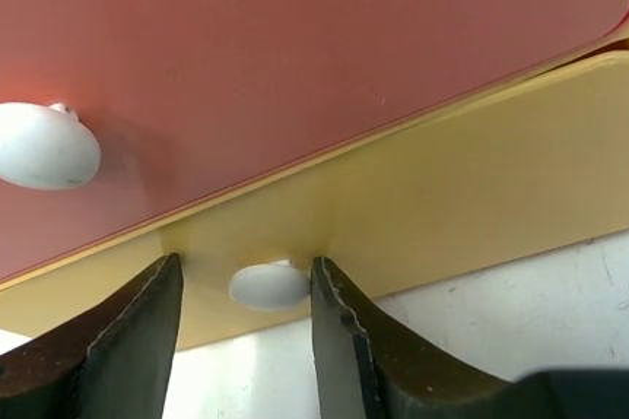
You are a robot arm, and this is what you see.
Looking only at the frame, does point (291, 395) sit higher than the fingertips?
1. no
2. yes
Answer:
1
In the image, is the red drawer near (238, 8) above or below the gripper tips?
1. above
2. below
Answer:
1
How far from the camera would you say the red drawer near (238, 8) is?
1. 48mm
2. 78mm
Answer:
2
